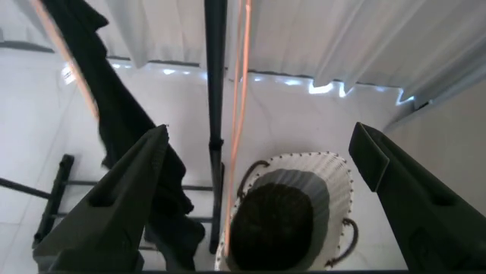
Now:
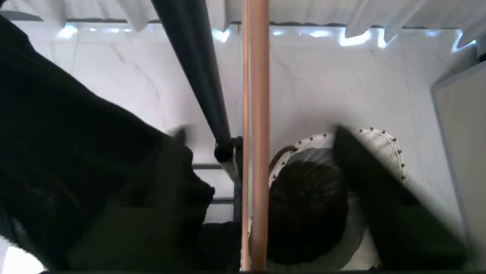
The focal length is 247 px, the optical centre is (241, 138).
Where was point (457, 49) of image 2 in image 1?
[400, 102]
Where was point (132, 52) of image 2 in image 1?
[131, 85]
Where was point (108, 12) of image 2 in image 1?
[114, 50]
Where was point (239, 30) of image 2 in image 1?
[225, 74]
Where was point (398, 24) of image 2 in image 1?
[353, 80]
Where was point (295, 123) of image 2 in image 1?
[269, 154]
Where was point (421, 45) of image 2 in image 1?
[372, 97]
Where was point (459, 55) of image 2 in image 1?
[401, 107]
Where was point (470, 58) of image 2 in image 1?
[409, 111]
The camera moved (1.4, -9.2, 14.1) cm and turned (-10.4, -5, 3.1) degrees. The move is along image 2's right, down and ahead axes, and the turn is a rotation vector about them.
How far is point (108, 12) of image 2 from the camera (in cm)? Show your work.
Same point in image 1: (114, 50)
Lens distortion: small
With the camera's turn undone = (114, 50) rotated by (10.4, 5, -3.1) degrees = (125, 8)
Disparity in x = 125 - 108 = 17 px
Pixels from centre = 125 - 241 = -116 px
Depth = (focal length * move right - pixels from centre * move ahead) / disparity = (247 * 1.4 - (-116) * 14.1) / 17 = (345.8 - (-1635.6)) / 17 = 1981.4 / 17 = 116.6 cm
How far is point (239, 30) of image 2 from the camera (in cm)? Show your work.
Same point in image 1: (225, 74)
Lens distortion: small
With the camera's turn undone = (225, 74) rotated by (10.4, 5, -3.1) degrees = (241, 24)
Disparity in y = 24 - 30 = -6 px, too small to triangulate
Depth by eye ~ 117.9 cm
